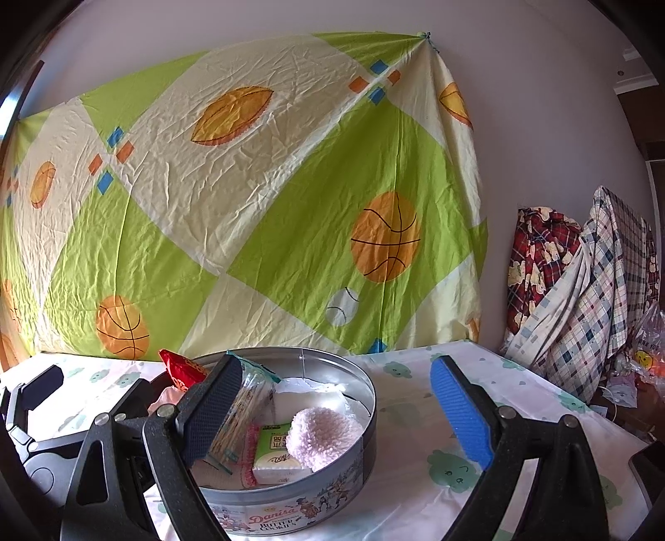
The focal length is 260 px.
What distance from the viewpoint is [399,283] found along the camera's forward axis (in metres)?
0.47

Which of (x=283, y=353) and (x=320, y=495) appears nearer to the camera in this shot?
(x=320, y=495)

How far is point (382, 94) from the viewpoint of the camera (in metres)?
0.39

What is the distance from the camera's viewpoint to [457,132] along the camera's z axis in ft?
1.39

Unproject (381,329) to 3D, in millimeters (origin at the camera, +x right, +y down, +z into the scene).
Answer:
(88, 82, 479)

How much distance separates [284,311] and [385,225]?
0.24m

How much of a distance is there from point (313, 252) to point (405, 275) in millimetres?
174

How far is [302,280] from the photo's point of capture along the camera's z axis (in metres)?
0.45

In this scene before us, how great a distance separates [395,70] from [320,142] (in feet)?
0.85

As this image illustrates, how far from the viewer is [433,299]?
479mm

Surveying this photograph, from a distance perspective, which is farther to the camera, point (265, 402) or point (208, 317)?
point (208, 317)

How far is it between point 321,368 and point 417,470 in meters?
0.20

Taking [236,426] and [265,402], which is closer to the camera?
[236,426]

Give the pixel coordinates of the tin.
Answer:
[290, 505]

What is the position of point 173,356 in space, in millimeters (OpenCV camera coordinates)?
(-174, 75, 227)

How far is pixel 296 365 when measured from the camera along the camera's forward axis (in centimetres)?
36.6

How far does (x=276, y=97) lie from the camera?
36.2cm

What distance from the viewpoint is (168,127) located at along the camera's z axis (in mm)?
330
